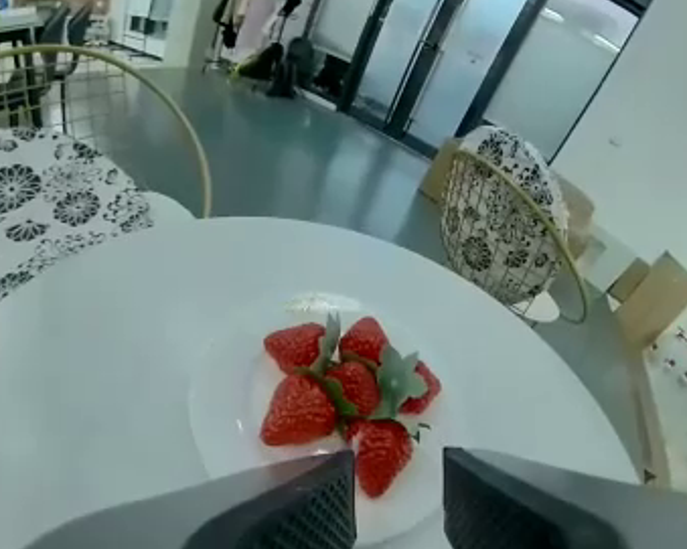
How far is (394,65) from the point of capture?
10.390 feet

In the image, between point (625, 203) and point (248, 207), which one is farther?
point (625, 203)

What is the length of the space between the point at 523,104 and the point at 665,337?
9.319 ft

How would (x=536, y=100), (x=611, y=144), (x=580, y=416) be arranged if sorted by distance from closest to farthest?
1. (x=580, y=416)
2. (x=611, y=144)
3. (x=536, y=100)

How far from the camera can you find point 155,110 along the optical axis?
2.451m

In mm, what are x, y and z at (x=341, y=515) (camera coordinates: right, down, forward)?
(-4, 84, 90)

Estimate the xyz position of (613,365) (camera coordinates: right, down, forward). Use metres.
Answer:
(1.931, 0.638, 1.635)

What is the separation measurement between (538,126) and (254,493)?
3588 millimetres

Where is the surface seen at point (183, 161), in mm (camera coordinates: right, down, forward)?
(-1112, -785, 2018)

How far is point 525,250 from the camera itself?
532mm

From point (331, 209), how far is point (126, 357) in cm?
200.1

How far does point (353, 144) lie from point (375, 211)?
123.5 centimetres

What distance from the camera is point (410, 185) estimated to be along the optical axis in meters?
2.787

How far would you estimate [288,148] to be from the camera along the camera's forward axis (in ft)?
8.489

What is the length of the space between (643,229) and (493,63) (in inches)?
88.39

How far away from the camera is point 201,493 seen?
73mm

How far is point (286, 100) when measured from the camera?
361.7 centimetres

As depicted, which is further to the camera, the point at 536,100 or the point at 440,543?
the point at 536,100

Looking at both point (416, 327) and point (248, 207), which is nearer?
point (416, 327)

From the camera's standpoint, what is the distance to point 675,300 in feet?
6.409

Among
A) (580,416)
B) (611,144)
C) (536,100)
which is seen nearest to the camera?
(580,416)

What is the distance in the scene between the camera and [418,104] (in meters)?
3.221

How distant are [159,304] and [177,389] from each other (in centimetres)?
6.1
